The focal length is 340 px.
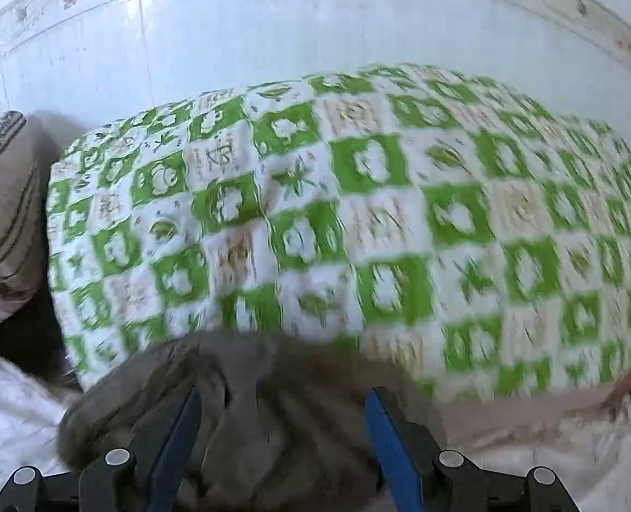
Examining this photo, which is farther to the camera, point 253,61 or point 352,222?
point 253,61

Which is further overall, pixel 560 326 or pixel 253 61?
pixel 253 61

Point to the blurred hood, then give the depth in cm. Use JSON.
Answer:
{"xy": [255, 419], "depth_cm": 15.6}

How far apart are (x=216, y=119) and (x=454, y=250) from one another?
182 mm

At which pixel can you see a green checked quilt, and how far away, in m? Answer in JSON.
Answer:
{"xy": [343, 227], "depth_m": 0.193}

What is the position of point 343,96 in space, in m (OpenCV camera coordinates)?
(0.021, -0.108, 0.209)

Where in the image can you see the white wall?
(234, 7)

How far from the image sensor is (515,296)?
179mm

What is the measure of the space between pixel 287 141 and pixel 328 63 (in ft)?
0.865

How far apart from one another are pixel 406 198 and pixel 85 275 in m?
0.243

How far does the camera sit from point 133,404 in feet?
0.509

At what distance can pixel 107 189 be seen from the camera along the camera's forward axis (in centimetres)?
22.7

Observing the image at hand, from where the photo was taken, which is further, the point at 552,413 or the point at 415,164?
the point at 552,413

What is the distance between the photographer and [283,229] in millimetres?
199

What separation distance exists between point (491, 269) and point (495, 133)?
0.096 m

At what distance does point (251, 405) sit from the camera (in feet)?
0.505

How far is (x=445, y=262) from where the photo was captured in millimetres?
183

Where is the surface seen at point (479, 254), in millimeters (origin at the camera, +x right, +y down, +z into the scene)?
(96, -3, 182)

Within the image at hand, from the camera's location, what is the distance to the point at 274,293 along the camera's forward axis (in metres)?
0.202

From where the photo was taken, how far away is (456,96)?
21.6 centimetres
